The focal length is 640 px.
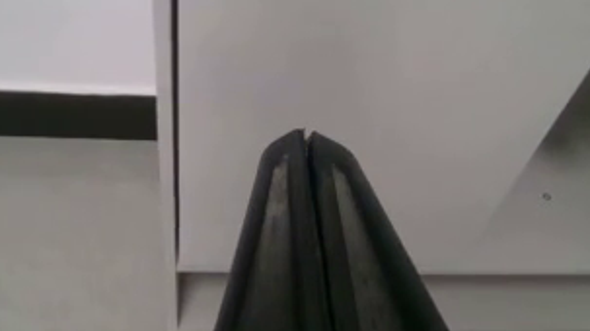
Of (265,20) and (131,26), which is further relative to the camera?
(131,26)

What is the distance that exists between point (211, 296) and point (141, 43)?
23.2 centimetres

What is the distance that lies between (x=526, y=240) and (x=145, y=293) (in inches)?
12.47

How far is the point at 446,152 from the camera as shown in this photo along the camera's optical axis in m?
0.366

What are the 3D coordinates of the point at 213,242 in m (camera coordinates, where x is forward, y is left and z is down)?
(0.410, 0.054, 0.050)

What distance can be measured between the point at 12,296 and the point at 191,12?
1.198 ft

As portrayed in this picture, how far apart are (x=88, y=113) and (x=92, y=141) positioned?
31 millimetres

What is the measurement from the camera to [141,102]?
1.978ft

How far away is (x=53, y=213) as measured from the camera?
57.6cm

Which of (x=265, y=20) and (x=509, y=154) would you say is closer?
(x=265, y=20)

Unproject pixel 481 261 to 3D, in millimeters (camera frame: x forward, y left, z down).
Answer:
(481, -137, 72)

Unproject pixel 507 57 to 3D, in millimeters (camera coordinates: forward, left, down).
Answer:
(314, -101, -52)

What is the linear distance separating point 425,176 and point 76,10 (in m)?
0.333

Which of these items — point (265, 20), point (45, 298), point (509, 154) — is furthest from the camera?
point (45, 298)

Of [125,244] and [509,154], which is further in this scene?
[125,244]

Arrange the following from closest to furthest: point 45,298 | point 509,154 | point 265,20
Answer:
point 265,20, point 509,154, point 45,298

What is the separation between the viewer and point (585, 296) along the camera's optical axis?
60.3 cm

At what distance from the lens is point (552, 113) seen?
13.73 inches

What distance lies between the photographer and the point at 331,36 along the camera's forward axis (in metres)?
0.292

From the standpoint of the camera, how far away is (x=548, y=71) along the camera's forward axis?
32.4 centimetres

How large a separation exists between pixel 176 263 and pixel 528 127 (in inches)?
9.35

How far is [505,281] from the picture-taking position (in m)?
0.594

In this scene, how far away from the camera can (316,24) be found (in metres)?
0.286
